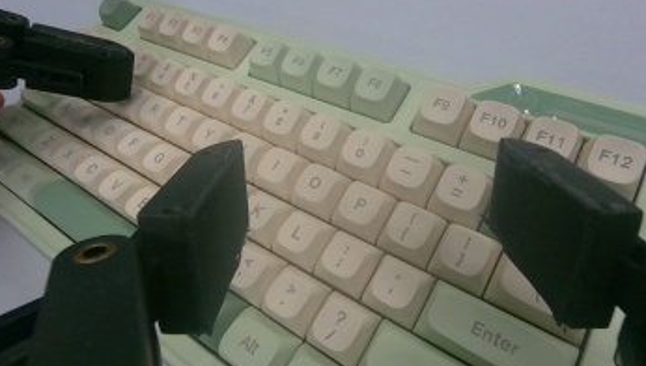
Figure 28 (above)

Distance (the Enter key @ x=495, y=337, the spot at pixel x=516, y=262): 3.3 centimetres
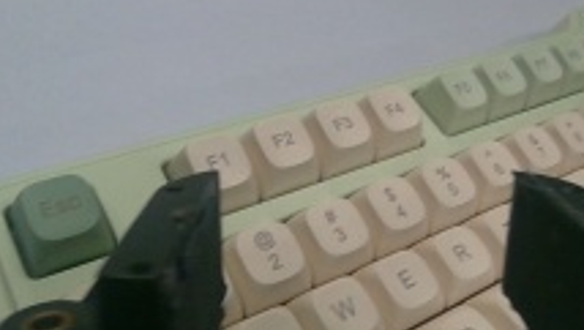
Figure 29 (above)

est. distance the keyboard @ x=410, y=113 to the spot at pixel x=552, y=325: 9.6 centimetres
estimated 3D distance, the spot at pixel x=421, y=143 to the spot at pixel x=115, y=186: 8.8 centimetres
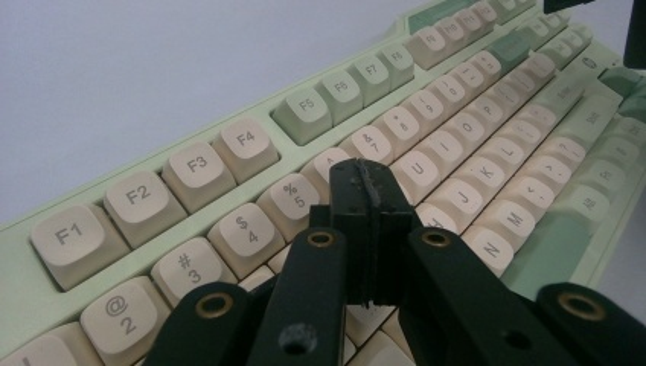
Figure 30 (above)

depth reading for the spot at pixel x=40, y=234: 8.4 centimetres
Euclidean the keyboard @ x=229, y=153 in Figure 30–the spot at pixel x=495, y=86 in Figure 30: 13.6 centimetres
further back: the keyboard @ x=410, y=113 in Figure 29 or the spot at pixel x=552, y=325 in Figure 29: the keyboard @ x=410, y=113 in Figure 29
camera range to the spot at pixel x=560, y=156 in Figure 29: 17.9 centimetres
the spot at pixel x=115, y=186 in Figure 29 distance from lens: 14.3 centimetres
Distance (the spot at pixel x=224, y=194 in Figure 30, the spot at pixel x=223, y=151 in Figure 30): 1.4 centimetres
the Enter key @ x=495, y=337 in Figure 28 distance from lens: 11.0 centimetres
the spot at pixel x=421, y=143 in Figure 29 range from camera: 17.7 centimetres
